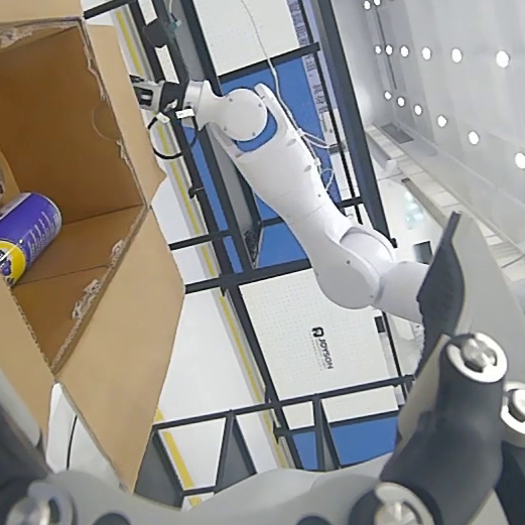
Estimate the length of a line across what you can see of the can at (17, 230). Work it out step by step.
Real size ≈ 5.6 cm
Opposite edges: (2, 215), (41, 254)
Size in the image = sqrt((41 - 2)^2 + (254 - 215)^2) = 55 px
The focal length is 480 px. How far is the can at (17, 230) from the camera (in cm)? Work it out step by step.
Distance from the camera = focal length * real size / size in the image = 480 * 5.6 / 55 = 48.9 cm
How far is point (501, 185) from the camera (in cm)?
562.4
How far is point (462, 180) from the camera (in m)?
5.996
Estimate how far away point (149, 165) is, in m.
0.658
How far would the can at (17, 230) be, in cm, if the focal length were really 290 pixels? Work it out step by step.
Distance from the camera = focal length * real size / size in the image = 290 * 5.6 / 55 = 29.5 cm
